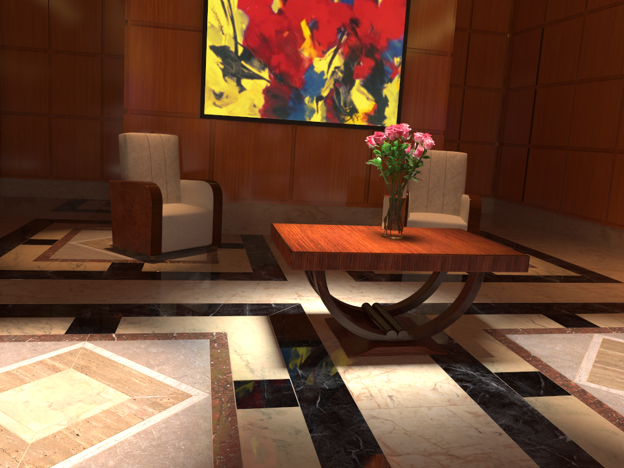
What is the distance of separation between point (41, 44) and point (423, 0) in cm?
471

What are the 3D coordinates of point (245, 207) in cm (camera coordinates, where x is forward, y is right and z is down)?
(542, -66, -5)

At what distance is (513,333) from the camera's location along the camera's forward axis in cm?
307

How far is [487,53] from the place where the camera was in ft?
26.1

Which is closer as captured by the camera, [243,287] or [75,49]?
[243,287]

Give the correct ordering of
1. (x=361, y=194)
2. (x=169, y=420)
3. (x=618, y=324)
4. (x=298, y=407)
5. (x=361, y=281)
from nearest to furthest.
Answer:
1. (x=169, y=420)
2. (x=298, y=407)
3. (x=618, y=324)
4. (x=361, y=281)
5. (x=361, y=194)

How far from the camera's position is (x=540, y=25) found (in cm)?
731

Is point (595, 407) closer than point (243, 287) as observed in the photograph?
Yes

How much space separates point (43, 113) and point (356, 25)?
4.22 m

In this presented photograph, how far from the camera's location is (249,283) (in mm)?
3728

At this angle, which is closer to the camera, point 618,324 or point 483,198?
point 618,324

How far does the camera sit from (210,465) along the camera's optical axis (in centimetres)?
169

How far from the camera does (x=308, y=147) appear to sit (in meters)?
5.42

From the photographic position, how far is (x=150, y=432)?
73.0 inches

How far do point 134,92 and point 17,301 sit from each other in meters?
2.54

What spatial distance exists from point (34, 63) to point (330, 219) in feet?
14.2

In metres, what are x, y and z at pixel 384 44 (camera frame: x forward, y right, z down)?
(5.35, 0.72, -1.66)

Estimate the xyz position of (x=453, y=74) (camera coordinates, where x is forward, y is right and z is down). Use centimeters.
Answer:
(789, 207, -201)

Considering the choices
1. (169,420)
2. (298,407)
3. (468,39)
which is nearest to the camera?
(169,420)

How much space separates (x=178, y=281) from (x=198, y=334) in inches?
38.8

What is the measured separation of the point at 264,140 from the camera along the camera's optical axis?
532 centimetres

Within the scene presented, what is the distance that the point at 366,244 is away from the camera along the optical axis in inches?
104

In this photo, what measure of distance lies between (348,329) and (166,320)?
1.01m
